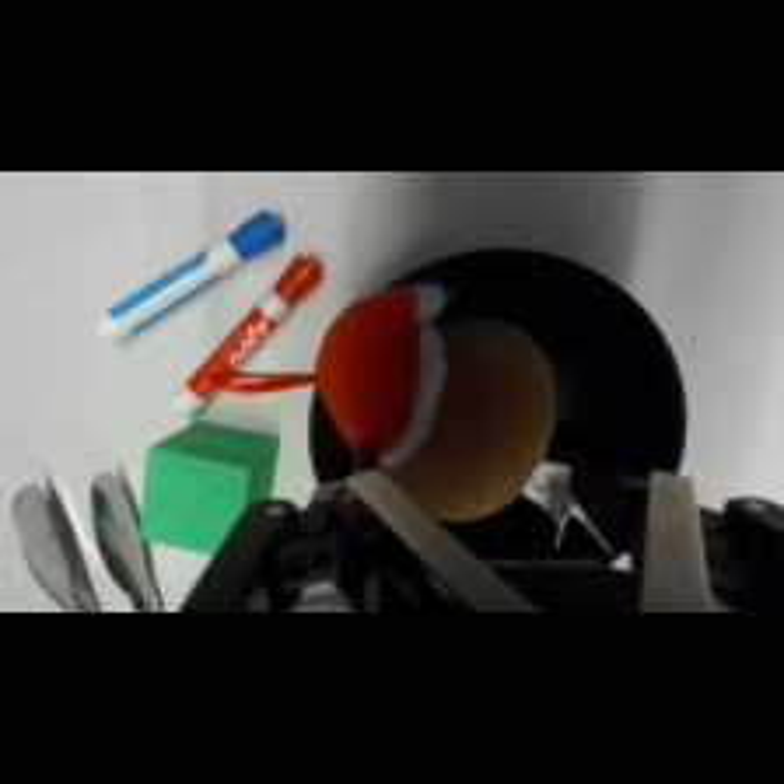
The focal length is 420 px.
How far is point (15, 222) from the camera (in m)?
0.25
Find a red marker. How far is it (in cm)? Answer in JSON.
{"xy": [260, 330], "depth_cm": 24.4}
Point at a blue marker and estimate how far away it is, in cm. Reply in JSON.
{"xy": [194, 278], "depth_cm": 23.9}
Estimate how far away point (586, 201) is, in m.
0.24
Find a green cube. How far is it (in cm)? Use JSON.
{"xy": [211, 481], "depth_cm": 22.8}
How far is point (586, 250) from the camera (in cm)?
24.1
